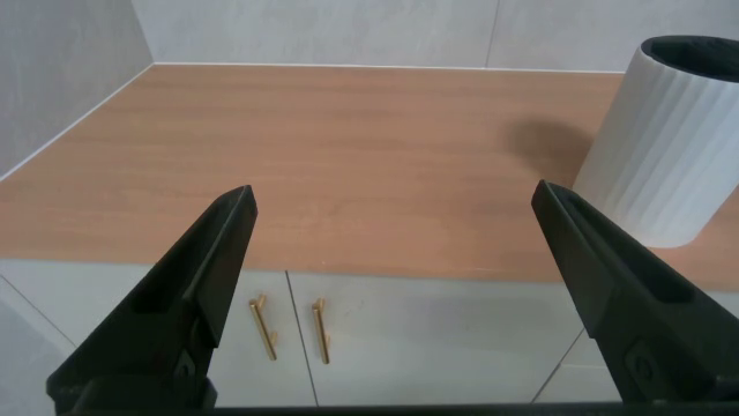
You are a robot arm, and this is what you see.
What distance separates the spot at pixel [470, 99] from the camera? (Unit: centimetres) No need to be exact. Answer in a sentence. That's 77 cm.
Estimate depth: the spot at pixel [383, 340]. (Unit: centimetres) No need to be exact. Tell me briefly. Close to 59 cm.
How far is the spot at pixel [625, 148] from me, looking through this camera? (Unit: centimetres) No need to be exact. Tell me briefly. Estimated at 43 cm.
Estimate the true distance between the spot at pixel [278, 234] and the spot at pixel [625, 148]. (Unit: centimetres) No need to be exact. Tell me briefly. Roughly 42 cm in a straight line.
